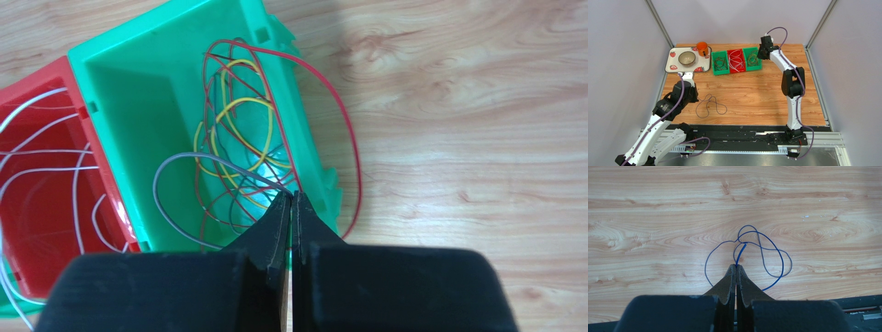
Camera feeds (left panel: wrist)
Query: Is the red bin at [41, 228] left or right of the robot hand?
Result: Left, that's it.
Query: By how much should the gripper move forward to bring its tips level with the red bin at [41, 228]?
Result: The red bin at [41, 228] is 29 millimeters ahead.
